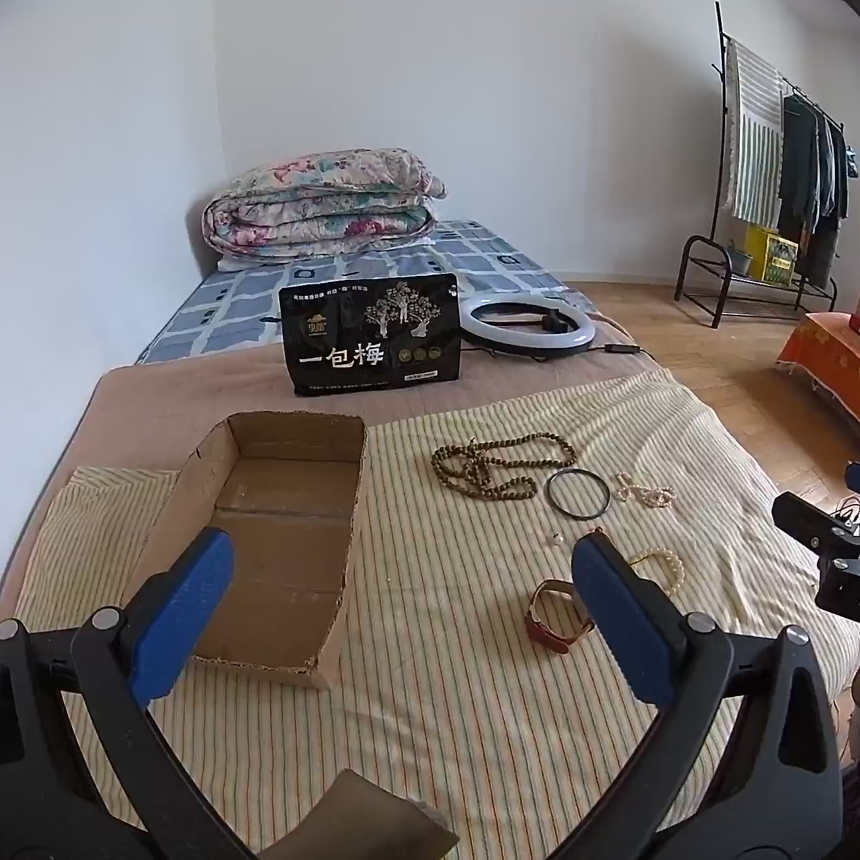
Depth check: is the black snack bag at (376, 333) closer to or farther from the camera than the clothes rack at (706, 264) is? Answer closer or farther. closer
For the black snack bag at (376, 333) to end up at the clothes rack at (706, 264), does it shift right or left? right
To get to the cardboard box at (276, 479), which way along the depth axis does the clothes rack at (706, 264) move, closer to the camera or farther from it? closer
Which way does the striped cloth at (446, 709) have to go in the picture to reach the clothes rack at (706, 264)? Up or down? up
Is the black snack bag at (376, 333) narrower than a width of 0.09 metres? Write 1 for yes and 0 for no. 0
To bring the clothes rack at (706, 264) to the cardboard box at (276, 479), is the motion to the right or to the left in the image? left
